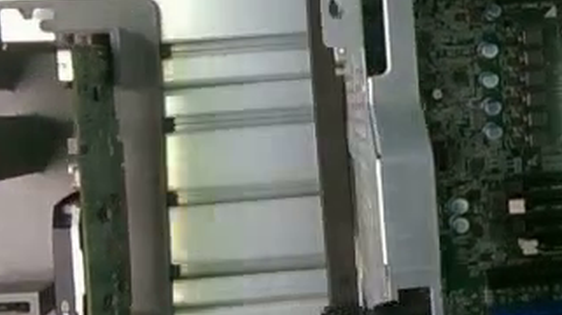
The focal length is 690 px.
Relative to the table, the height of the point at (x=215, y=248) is 0.0 cm.
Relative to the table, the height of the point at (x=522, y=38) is 1.8 cm.
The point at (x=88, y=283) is 8.2 cm above the table.
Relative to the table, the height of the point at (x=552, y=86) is 1.6 cm.
